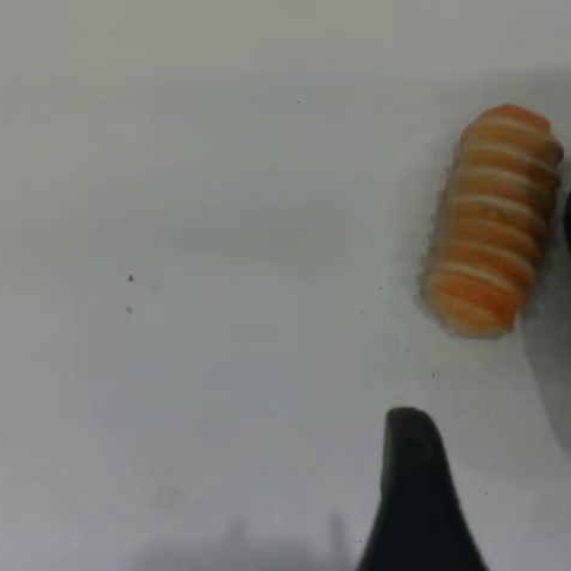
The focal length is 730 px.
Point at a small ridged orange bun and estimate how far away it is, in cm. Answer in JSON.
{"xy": [490, 219], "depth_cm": 41.6}
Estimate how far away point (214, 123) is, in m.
0.484
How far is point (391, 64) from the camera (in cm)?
50.0
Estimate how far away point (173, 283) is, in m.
0.447
